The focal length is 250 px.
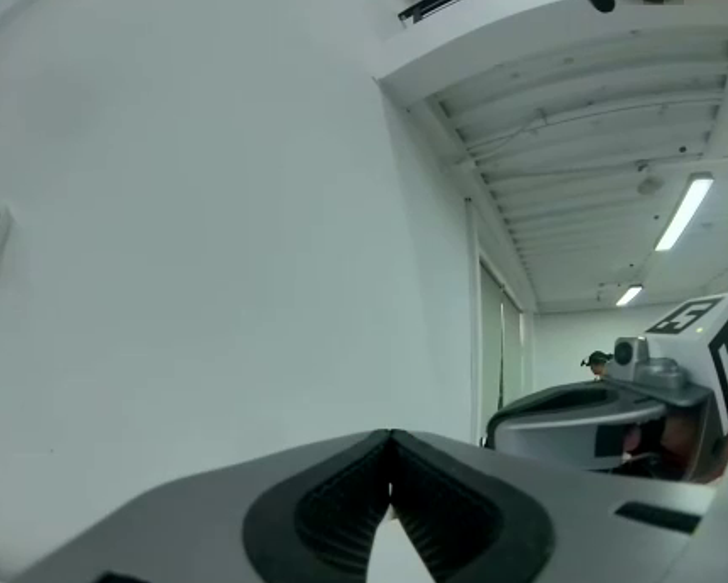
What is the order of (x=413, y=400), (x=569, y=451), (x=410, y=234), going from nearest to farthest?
(x=569, y=451)
(x=413, y=400)
(x=410, y=234)

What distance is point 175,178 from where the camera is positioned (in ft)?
1.303

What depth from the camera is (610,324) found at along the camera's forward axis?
10.391 feet

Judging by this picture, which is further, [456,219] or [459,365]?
[456,219]

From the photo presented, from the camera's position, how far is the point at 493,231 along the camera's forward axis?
210.0cm

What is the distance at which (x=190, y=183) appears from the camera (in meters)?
0.419

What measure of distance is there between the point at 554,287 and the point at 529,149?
9.160ft

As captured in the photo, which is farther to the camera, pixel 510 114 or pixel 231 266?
pixel 510 114

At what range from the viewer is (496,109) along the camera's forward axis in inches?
48.73

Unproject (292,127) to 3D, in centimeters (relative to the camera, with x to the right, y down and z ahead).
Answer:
(-19.5, -42.9, 61.0)

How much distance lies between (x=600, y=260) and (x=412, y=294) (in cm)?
312.5

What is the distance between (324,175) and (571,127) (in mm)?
1665

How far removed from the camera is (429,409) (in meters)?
0.998

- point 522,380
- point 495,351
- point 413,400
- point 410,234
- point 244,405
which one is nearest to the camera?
point 244,405

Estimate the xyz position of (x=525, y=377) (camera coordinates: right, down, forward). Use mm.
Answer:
(2681, 1420, 3617)

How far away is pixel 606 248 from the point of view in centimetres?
219.2

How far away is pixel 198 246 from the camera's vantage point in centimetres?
42.7

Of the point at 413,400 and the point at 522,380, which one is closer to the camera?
the point at 413,400

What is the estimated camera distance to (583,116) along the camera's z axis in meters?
1.033

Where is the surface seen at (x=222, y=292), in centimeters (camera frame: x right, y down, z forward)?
(-26.4, -0.1, 45.3)

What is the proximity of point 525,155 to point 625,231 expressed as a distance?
164.0cm

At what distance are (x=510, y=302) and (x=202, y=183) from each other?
388.3cm

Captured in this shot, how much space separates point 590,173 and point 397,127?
161.1cm
